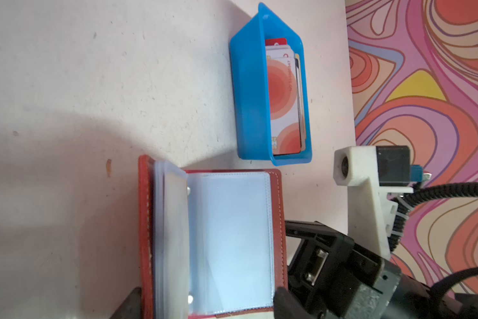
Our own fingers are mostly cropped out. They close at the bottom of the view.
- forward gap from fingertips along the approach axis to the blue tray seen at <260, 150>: 11.7 cm
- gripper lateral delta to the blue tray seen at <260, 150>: right 4.6 cm
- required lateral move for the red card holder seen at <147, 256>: left
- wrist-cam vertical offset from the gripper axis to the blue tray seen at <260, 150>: up 2.4 cm
